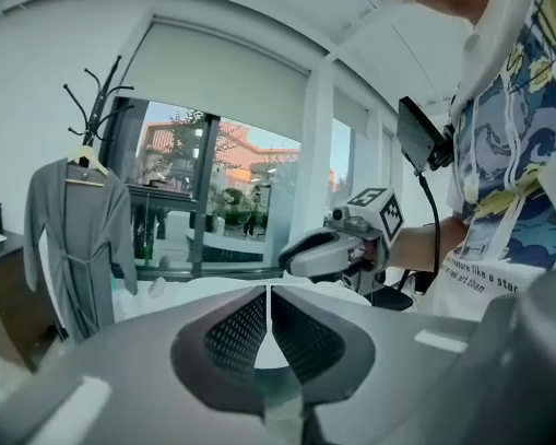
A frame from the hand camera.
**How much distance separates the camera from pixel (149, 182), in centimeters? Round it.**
About 96 centimeters.

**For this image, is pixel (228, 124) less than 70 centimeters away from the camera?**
No.

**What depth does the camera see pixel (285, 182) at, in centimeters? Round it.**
About 158 centimeters.

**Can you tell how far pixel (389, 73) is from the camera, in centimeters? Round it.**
About 128 centimeters.

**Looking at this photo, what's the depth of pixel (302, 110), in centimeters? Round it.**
About 135 centimeters.

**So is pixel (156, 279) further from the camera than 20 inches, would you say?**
Yes.

